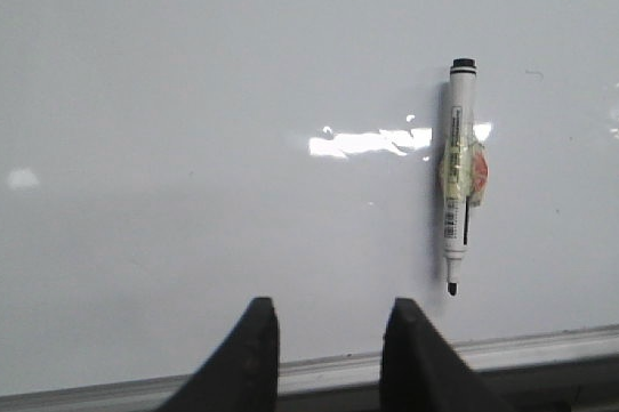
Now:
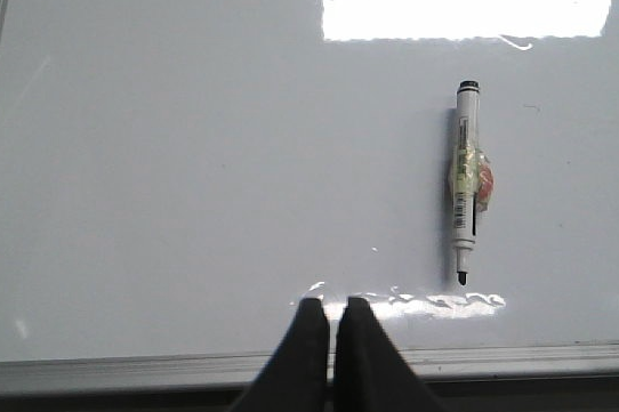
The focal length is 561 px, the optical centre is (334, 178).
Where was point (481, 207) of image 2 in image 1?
[473, 206]
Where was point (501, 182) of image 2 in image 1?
[497, 169]
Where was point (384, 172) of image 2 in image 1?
[369, 168]
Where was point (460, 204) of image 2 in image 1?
[452, 211]
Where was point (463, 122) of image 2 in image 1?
[456, 113]
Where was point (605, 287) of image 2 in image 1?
[599, 274]
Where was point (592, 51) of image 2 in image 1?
out of view
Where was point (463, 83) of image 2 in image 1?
[457, 62]
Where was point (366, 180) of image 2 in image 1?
[349, 179]
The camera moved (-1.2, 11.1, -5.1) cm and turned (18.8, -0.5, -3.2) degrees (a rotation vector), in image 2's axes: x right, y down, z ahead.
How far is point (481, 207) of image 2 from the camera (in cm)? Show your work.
Match in image 1: (473, 206)
Lens distortion: small
Corrected for the turn = (473, 206) rotated by (-18.8, 0.5, 3.2) degrees = (482, 410)
Parallax in y = 410 - 207 = 203 px
Pixels from centre = 410 - 178 = 232 px
Depth = (focal length * move down - pixels from centre * move ahead) / parallax = (561 * 11.1 - 232 * (-5.1)) / 203 = (6227.1 - (-1183.2)) / 203 = 7410.3 / 203 = 36.5 cm
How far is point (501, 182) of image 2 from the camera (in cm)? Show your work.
Match in image 1: (497, 169)
Lens distortion: small
Corrected for the turn = (497, 169) rotated by (-18.8, 0.5, 3.2) degrees = (506, 369)
Parallax in y = 369 - 182 = 187 px
Pixels from centre = 369 - 178 = 191 px
Depth = (focal length * move down - pixels from centre * move ahead) / parallax = (561 * 11.1 - 191 * (-5.1)) / 187 = (6227.1 - (-974.1)) / 187 = 7201.2 / 187 = 38.5 cm
